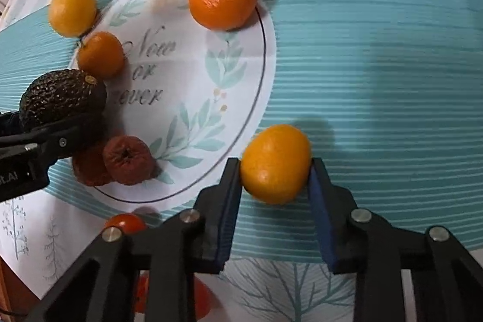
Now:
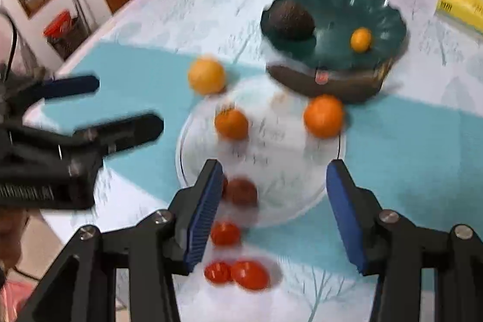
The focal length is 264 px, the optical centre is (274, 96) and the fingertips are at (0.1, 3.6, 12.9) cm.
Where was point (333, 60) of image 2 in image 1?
out of view
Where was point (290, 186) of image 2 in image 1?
[198, 125]
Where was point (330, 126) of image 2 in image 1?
[234, 5]
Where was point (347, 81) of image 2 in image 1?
out of view
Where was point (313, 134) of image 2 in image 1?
[215, 28]
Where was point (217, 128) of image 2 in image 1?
[84, 70]
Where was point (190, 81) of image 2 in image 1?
[51, 23]
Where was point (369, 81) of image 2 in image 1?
out of view
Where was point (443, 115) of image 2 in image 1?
out of view
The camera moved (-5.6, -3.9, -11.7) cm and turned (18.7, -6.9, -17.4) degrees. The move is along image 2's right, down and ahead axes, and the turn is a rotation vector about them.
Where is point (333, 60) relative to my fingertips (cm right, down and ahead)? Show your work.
In image 1: out of view, so can't triangulate
Depth by eye ≈ 36.3 cm
Right of the camera ≈ 8.4 cm
Down from the camera ≈ -5.0 cm
Offset = (right, down, depth) - fingertips = (8.4, -5.0, 36.3) - (0.1, 3.6, 12.9) = (8.3, -8.6, 23.4) cm
Between the fingers? no
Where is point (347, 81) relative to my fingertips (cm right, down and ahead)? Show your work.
In image 1: out of view, so can't triangulate
Depth by eye ≈ 30.1 cm
Right of the camera ≈ 8.6 cm
Down from the camera ≈ -1.7 cm
Offset = (right, down, depth) - fingertips = (8.6, -1.7, 30.1) - (0.1, 3.6, 12.9) = (8.5, -5.3, 17.2) cm
Between the fingers? no
